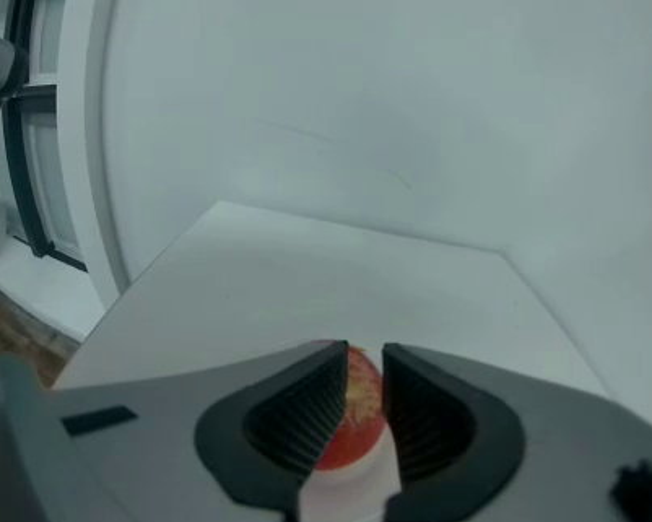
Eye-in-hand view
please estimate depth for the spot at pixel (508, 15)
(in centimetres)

20.6 cm.

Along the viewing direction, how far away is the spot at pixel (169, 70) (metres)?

0.322 m.

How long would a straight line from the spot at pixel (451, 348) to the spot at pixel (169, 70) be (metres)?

0.604 m.

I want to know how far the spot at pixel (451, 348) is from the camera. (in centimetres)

26.1 cm.

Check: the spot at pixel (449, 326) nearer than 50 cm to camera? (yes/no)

Yes.

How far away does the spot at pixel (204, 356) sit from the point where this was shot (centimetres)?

21.4 cm.

